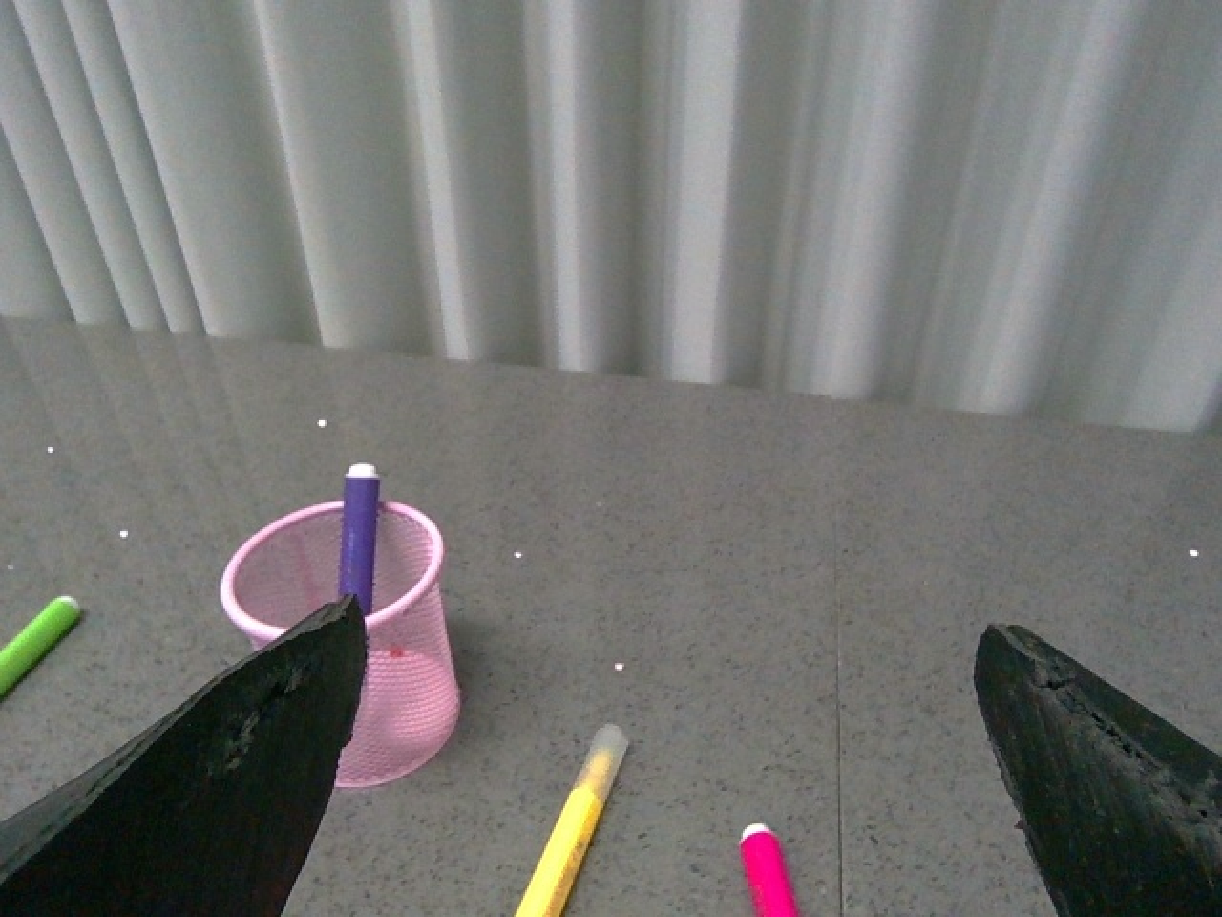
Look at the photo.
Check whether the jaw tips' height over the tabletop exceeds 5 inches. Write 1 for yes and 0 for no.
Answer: 1
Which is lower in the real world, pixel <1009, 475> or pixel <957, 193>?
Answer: Pixel <1009, 475>
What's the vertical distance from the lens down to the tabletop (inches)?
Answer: 11.6 inches
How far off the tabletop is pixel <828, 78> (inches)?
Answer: 9.6 inches
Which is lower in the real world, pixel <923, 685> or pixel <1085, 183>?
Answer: Pixel <923, 685>
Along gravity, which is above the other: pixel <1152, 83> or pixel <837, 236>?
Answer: Pixel <1152, 83>
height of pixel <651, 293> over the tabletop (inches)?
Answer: 2.7 inches
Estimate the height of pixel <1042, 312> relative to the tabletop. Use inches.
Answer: 3.4 inches
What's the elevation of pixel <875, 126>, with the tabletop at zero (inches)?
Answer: 8.5 inches
